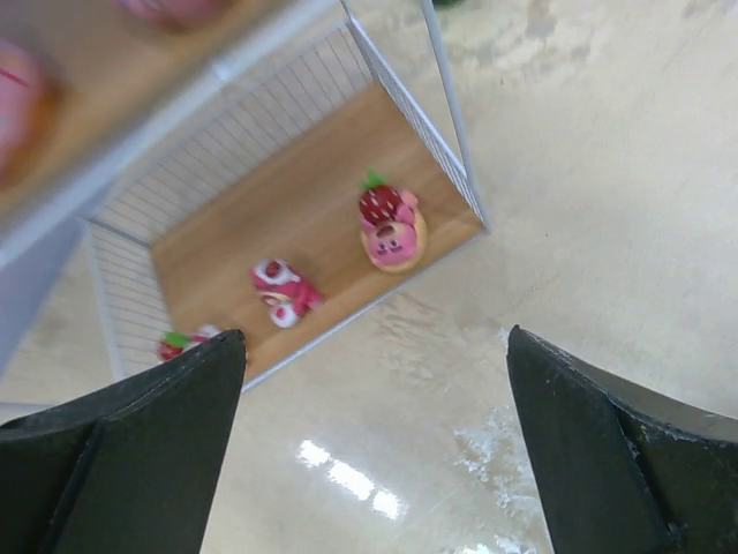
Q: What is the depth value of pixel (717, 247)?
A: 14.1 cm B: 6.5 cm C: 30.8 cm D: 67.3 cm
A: C
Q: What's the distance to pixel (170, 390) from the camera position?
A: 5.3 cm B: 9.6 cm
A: B
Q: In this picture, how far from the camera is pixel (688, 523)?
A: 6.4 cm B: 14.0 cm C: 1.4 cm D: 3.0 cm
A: A
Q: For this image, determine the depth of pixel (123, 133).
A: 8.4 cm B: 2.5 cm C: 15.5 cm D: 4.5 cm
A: C
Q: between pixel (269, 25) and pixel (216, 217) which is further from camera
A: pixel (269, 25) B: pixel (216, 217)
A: B
